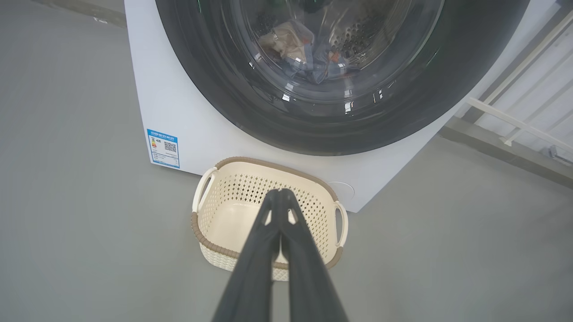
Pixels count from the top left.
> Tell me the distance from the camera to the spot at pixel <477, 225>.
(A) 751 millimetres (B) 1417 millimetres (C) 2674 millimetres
A
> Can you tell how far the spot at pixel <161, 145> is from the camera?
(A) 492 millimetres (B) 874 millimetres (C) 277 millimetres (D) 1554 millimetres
A
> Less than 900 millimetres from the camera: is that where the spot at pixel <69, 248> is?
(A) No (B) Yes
B
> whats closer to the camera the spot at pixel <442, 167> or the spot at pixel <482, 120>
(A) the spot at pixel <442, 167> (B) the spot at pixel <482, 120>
A
